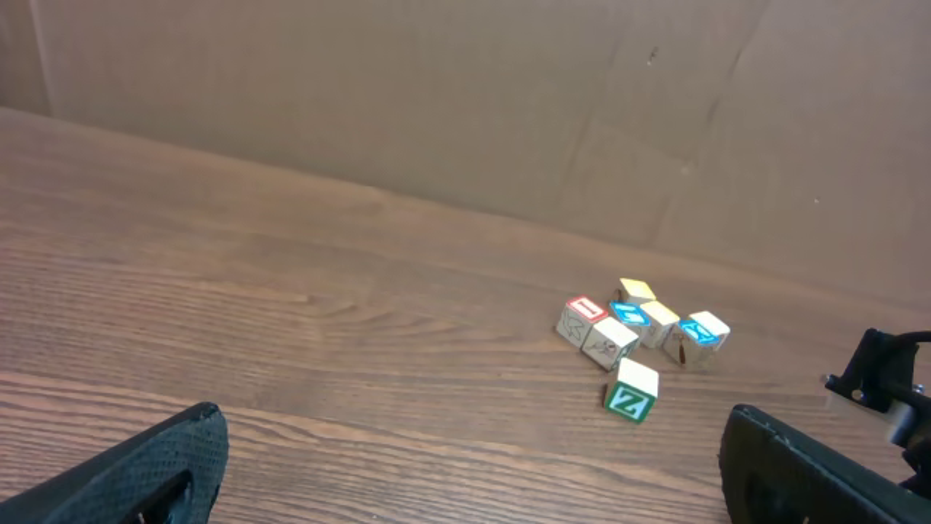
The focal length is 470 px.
> Would the right arm have the shorter reach to the pale block @ [608, 344], if arms stood at the photo's left and right edges?
A: no
B: yes
B: yes
> If the left side of the image is trimmed away right up to the gripper, is the dog block @ [632, 395] removed?
A: yes
B: no
B: no
